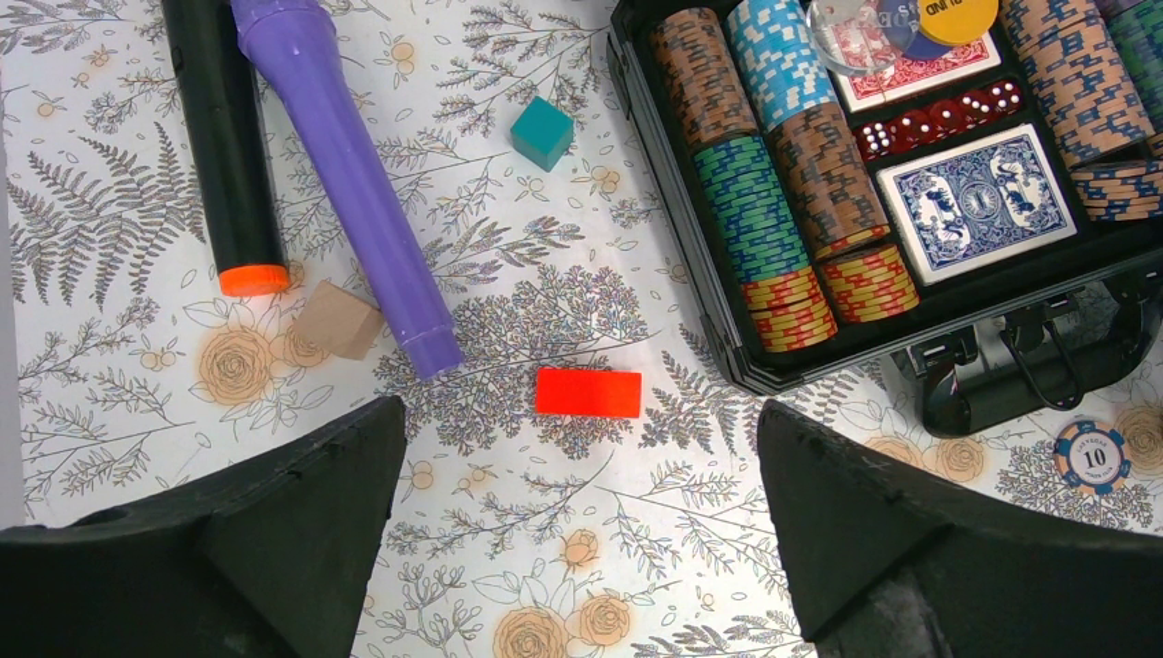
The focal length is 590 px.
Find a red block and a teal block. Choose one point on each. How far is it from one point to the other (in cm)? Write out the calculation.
Red block: at (587, 392), depth: about 30.7 cm
Teal block: at (542, 132), depth: about 31.3 cm
Gap across the image: about 14.0 cm
Depth gap = 31.3 - 30.7 = 0.6 cm
Straight-line distance = sqrt(gap across the image^2 + depth gap^2) = sqrt(14.0^2 + 0.6^2) = 14.0 cm
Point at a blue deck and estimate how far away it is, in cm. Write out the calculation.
Position in the image: (977, 203)
Opposite edges: (957, 147), (997, 261)
Size in the image = sqrt((997 - 957)^2 + (261 - 147)^2) = 121 px
Real size: about 6.5 cm
Distance from the camera = focal length * real size / size in the image = 590 * 6.5 / 121 = 31.7 cm
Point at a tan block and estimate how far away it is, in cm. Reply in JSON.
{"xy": [336, 318], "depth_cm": 29.5}
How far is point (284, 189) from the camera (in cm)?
33.2
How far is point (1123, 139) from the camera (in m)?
0.295
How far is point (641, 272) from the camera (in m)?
0.331
